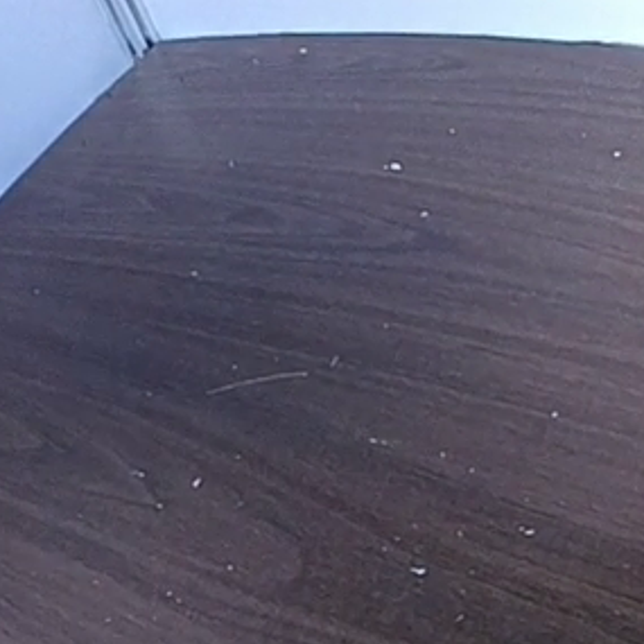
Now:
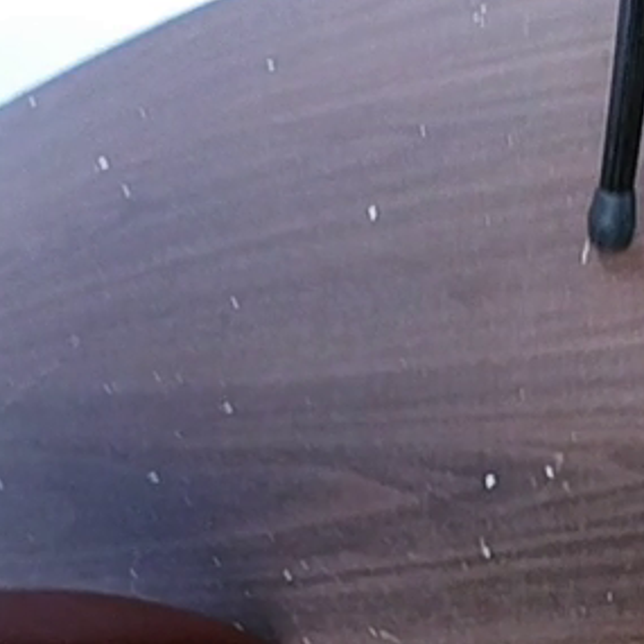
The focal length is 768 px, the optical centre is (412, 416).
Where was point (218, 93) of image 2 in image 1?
[550, 155]
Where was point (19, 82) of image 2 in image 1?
[288, 21]
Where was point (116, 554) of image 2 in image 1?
[349, 637]
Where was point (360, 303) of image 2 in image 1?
out of view
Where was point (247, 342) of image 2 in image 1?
[563, 466]
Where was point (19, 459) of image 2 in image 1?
[230, 467]
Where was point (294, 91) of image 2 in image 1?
out of view
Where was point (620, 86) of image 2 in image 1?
out of view
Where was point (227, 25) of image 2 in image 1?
[562, 80]
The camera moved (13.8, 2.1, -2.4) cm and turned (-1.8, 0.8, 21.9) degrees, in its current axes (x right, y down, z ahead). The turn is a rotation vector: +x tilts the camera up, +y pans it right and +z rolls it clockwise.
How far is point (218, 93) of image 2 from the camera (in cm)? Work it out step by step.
In image 1: (550, 155)
Lens distortion: too large to triangulate
Depth ~ 46.3 cm
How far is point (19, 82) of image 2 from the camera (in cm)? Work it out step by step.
In image 1: (288, 21)
Lens distortion: too large to triangulate
Depth ~ 64.3 cm
